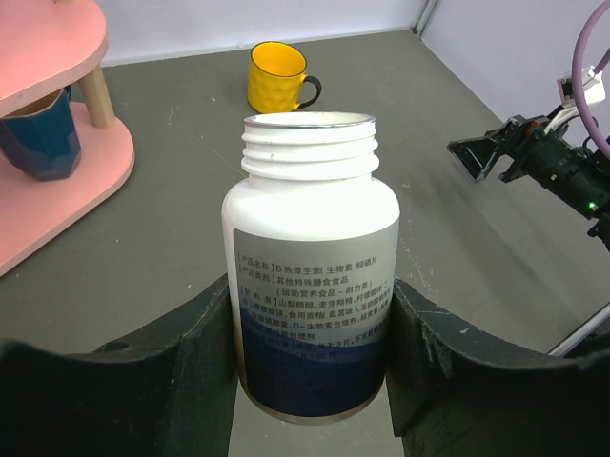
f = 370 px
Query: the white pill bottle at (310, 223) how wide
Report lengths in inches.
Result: 1.8 in or so.
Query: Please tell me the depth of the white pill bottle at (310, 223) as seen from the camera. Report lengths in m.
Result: Roughly 0.087 m from the viewpoint.
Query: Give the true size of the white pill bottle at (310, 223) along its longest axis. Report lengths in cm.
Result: Roughly 9.0 cm at its longest.
